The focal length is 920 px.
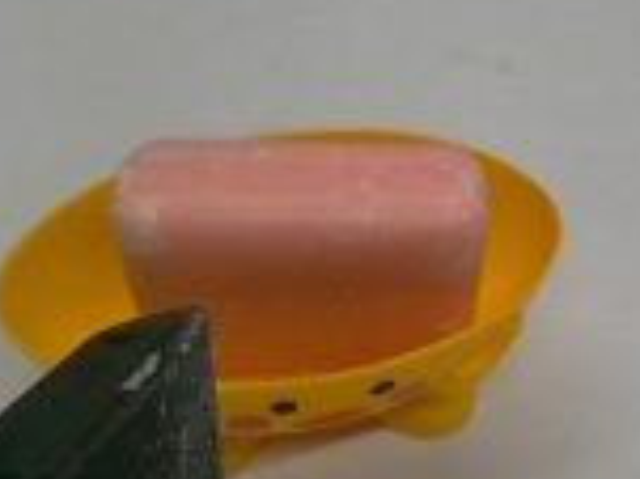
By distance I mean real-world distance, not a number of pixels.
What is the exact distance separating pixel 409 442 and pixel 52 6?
227mm

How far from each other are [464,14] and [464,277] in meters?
0.202

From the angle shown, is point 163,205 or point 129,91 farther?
point 129,91

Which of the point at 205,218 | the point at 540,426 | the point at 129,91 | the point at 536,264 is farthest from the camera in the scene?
the point at 129,91

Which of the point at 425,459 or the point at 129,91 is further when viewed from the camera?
the point at 129,91

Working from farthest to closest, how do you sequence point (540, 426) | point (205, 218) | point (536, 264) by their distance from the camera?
point (540, 426), point (536, 264), point (205, 218)

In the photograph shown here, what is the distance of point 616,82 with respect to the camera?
34.2 centimetres

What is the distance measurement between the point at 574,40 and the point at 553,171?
7.8 centimetres

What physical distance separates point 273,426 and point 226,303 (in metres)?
0.028

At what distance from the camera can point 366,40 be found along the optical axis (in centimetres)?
35.9

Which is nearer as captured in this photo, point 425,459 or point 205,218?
point 205,218

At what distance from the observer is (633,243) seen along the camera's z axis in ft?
0.940

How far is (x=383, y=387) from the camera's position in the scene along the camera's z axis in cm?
19.6

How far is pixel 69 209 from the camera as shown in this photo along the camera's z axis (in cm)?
22.4

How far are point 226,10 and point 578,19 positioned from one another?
139 mm

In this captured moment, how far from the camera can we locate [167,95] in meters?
0.337

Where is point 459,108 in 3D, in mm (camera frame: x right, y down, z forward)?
(51, -47, 332)

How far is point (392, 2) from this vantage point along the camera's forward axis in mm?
376

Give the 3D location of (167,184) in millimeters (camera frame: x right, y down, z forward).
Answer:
(-29, -11, 193)

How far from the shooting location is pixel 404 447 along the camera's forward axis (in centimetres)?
24.0

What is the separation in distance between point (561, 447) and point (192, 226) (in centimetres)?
11.6

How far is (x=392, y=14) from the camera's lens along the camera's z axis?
0.370m

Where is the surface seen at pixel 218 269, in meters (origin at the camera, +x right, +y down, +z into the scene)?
(-0.020, 0.006, 0.194)
